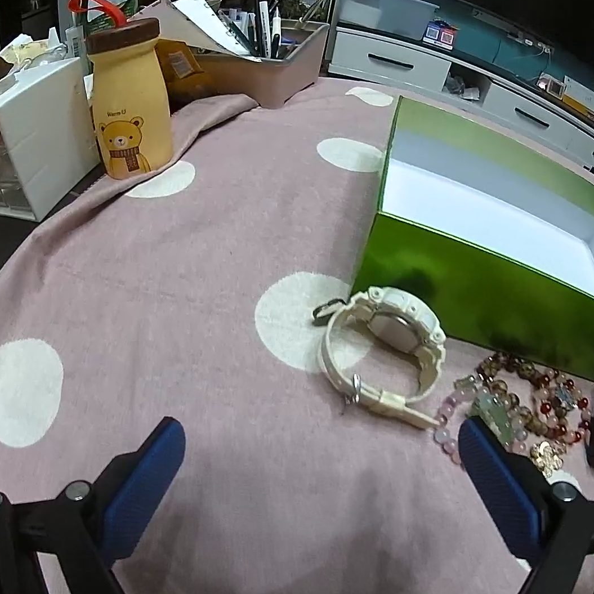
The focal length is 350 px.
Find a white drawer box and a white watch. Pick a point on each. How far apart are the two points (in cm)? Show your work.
White drawer box: at (371, 57), depth ≈ 135.5 cm
White watch: at (400, 318), depth ≈ 17.0 cm
Difference across the image ≈ 134.6 cm
Depth difference = 135.5 - 17.0 = 118.5 cm
Distance = √(difference across the image² + depth difference²) = √(134.6² + 118.5²) = 179.3 cm
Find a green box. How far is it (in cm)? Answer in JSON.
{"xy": [503, 288], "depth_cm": 16.5}
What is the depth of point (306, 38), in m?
0.358
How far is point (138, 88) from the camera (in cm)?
19.8
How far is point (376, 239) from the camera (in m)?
0.163
